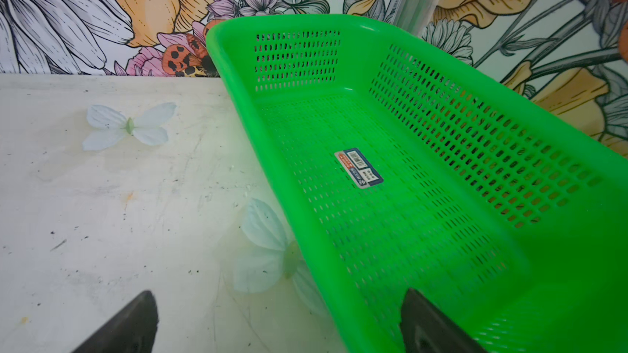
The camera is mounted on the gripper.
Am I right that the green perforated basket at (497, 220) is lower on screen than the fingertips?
No.
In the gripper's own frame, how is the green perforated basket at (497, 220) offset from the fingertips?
Right by 22.1 cm, down by 7.4 cm, forward by 13.1 cm.
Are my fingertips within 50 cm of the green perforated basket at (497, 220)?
Yes.
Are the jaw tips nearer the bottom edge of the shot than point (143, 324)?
No.
